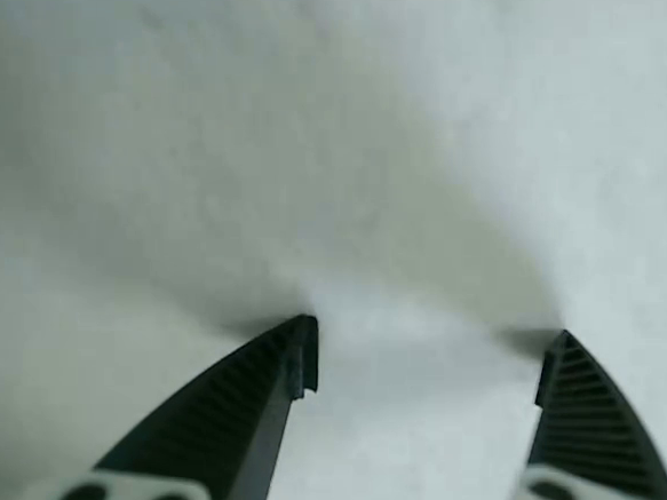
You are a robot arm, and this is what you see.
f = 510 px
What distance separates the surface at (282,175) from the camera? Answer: About 10.3 cm.
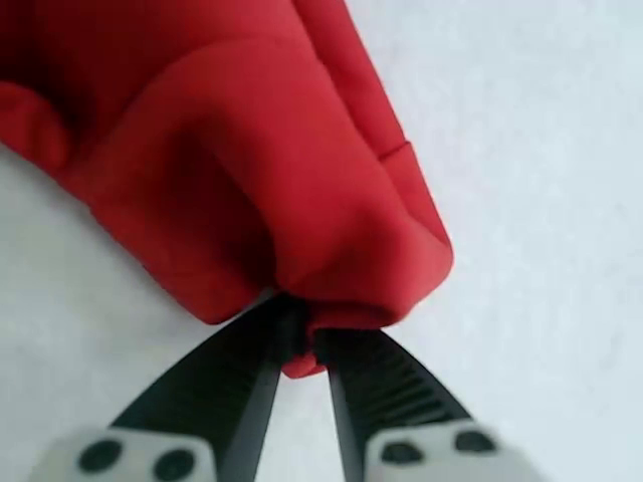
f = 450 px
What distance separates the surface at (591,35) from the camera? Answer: About 12.2 cm.
